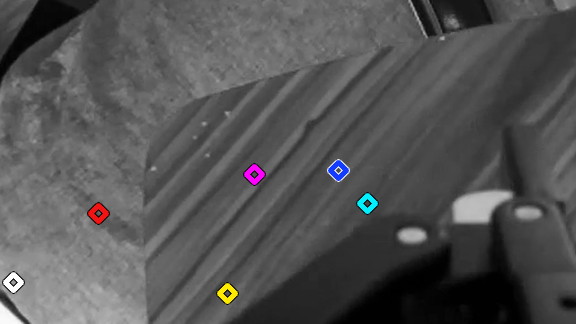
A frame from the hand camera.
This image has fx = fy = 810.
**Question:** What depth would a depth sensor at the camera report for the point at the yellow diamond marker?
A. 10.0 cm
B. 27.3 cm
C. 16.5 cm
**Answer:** B

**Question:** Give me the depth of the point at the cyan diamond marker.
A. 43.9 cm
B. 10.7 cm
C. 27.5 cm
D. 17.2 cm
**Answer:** C

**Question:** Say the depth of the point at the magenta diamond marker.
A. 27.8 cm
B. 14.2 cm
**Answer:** A

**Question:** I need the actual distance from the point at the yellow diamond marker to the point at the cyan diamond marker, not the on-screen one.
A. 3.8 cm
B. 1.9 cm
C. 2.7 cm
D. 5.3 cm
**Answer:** D

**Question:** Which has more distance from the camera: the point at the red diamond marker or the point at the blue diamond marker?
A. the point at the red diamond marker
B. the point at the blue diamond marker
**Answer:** A

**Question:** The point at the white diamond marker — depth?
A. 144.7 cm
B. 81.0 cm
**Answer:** B

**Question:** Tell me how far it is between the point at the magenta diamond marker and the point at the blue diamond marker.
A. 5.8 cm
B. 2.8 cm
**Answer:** B

